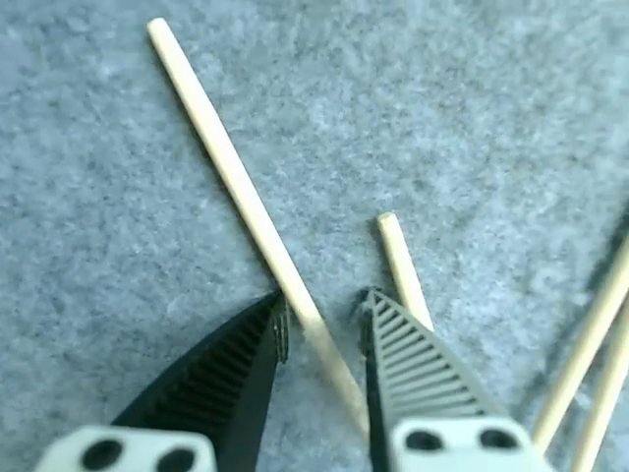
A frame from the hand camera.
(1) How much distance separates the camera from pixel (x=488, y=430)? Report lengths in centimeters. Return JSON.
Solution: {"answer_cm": 7.8}
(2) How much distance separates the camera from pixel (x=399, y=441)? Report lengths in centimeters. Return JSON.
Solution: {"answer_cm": 7.5}
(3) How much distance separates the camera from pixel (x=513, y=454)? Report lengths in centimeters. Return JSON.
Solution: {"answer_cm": 7.4}
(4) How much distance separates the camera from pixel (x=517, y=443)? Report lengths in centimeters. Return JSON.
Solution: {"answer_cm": 7.6}
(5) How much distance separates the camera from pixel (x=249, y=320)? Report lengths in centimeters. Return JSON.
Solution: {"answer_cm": 11.7}
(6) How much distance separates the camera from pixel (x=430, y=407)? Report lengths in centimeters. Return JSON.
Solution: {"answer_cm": 8.6}
